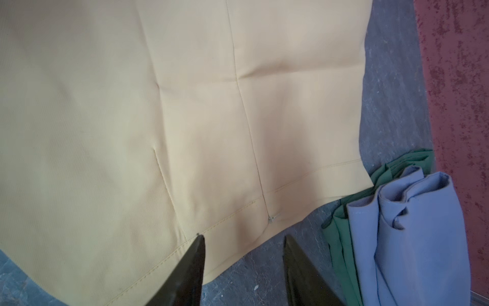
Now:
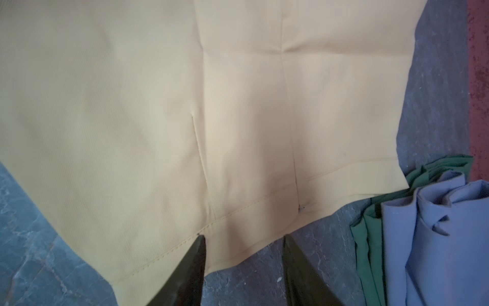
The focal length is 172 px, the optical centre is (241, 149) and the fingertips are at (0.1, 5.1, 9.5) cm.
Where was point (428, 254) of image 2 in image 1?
[389, 248]
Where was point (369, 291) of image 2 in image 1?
[346, 287]
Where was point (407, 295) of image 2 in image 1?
[377, 288]
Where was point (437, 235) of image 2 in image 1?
[394, 230]
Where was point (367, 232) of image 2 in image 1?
[338, 232]
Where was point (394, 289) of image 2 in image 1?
[366, 284]
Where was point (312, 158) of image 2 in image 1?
[277, 171]
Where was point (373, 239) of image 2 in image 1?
[344, 238]
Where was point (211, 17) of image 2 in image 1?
[165, 58]
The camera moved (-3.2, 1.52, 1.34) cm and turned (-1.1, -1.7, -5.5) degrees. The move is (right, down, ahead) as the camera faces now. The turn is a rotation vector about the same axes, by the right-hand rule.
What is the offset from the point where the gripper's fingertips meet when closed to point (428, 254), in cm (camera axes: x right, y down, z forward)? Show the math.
Same point in image 1: (389, 248)
Lens distortion: small
Without the rotation = (389, 248) rotated by (1.1, 1.7, 5.5) degrees = (386, 260)
Shift in x = 386 - 428 = -42 px
Pixels from centre = 386 - 241 = 145 px
Depth = (focal length * move right - pixels from centre * move ahead) / shift = (172 * (-3.2) - 145 * 1.34) / (-42) = (-550.4 - 194.3) / (-42) = -744.7 / (-42) = 17.7 cm
Right of the camera: about 19.3 cm
Down from the camera: about 10.1 cm
From the fingertips = (right, down, depth) - fingertips = (19.3, 10.1, 17.7) - (0.1, 5.1, 9.5) = (19.2, 5.0, 8.2) cm
Between the fingers? no
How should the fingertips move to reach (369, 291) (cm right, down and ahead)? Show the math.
Same point in image 1: (346, 287)
Lens distortion: small
Without the rotation = (346, 287) rotated by (1.1, 1.7, 5.5) degrees = (338, 294)
Shift in x = 338 - 369 = -31 px
Pixels from centre = 338 - 241 = 97 px
Depth = (focal length * move right - pixels from centre * move ahead) / shift = (172 * (-3.2) - 97 * 1.34) / (-31) = (-550.4 - 129.98) / (-31) = -680.38 / (-31) = 21.9 cm
Right of the camera: about 16.4 cm
Down from the camera: about 16.9 cm
From the fingertips = (right, down, depth) - fingertips = (16.4, 16.9, 21.9) - (0.1, 5.1, 9.5) = (16.3, 11.8, 12.4) cm
Between the fingers? no
